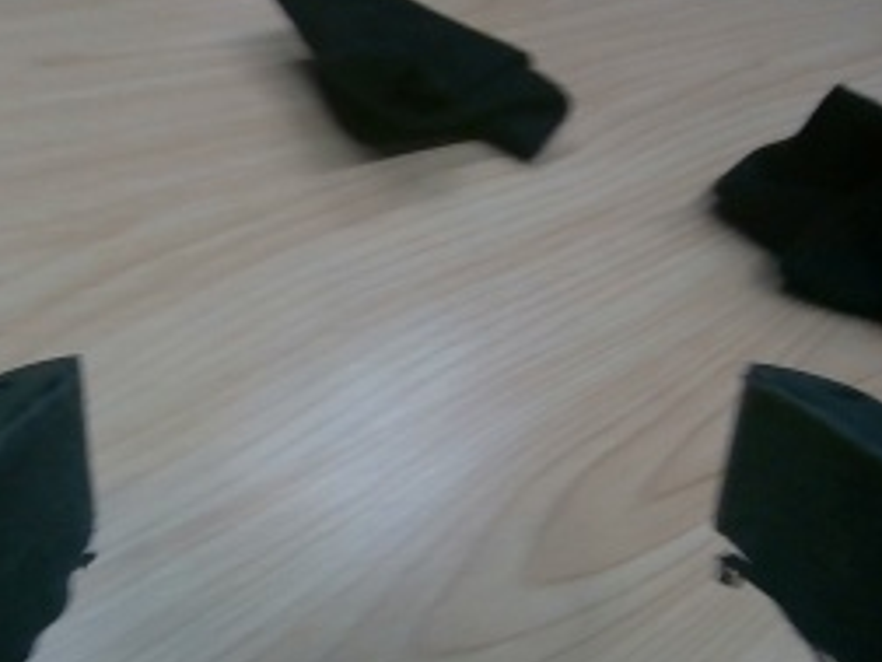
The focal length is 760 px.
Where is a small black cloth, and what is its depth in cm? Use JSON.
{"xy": [432, 85], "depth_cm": 22.4}
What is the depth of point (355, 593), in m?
0.142
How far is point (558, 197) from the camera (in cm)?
24.7
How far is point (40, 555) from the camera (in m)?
0.080
